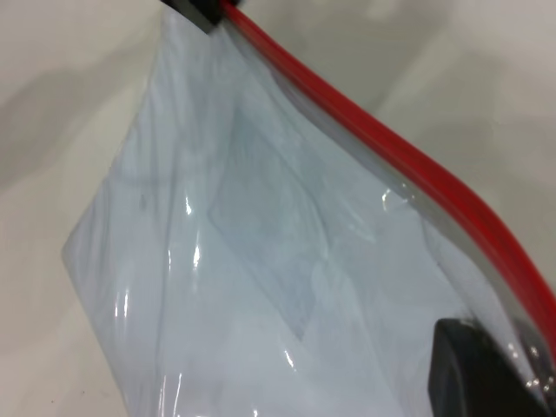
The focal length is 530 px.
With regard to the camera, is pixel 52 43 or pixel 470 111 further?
pixel 52 43

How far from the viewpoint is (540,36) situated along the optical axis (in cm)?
23.0

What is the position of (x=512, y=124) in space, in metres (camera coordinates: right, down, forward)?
(0.100, -0.037, 0.222)

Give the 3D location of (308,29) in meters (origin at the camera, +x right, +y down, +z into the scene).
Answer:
(0.021, -0.107, 0.308)

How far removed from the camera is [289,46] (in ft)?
1.022

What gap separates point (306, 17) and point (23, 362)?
11.27 inches

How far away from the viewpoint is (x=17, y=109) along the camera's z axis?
0.474 metres

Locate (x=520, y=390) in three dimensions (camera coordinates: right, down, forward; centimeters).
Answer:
(5.4, 3.9, 11.7)

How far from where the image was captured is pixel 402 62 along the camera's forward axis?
264 millimetres

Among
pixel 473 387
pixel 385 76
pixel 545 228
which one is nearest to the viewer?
pixel 473 387

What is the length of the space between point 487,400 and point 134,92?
0.348 metres

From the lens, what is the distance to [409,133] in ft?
0.810

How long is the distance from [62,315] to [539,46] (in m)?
0.308

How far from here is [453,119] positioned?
23.7cm

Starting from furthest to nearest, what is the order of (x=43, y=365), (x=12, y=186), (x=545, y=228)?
1. (x=12, y=186)
2. (x=43, y=365)
3. (x=545, y=228)

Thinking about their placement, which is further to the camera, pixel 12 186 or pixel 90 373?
pixel 12 186

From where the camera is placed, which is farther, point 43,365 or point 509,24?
point 43,365

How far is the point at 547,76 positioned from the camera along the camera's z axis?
222 millimetres

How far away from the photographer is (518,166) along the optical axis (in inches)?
8.41

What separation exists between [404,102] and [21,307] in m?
0.295

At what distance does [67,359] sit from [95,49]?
25.0cm

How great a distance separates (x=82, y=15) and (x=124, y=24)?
0.067m

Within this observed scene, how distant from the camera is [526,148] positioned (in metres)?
0.215
